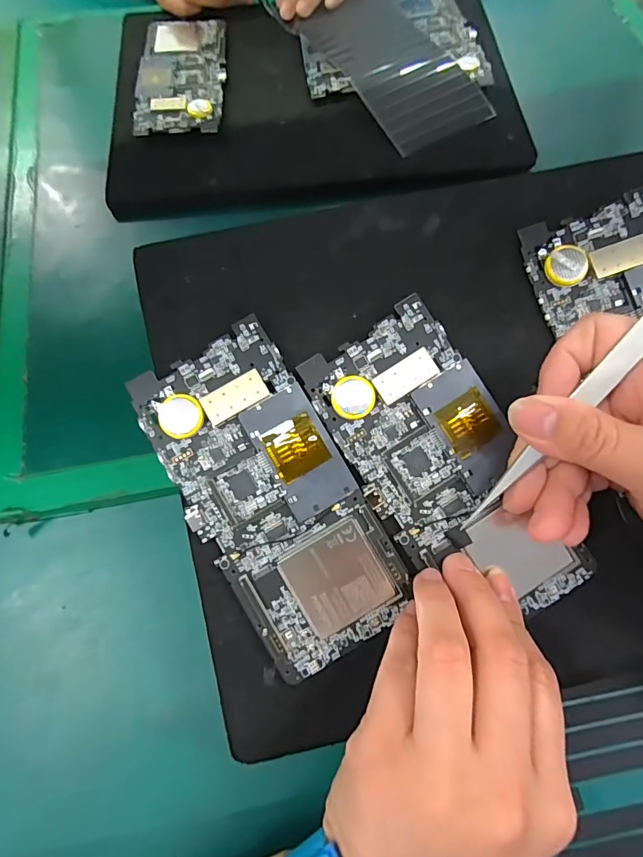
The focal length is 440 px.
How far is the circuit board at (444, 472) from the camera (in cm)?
21.2
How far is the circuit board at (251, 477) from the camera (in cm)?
20.4
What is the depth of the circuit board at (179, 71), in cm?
38.2
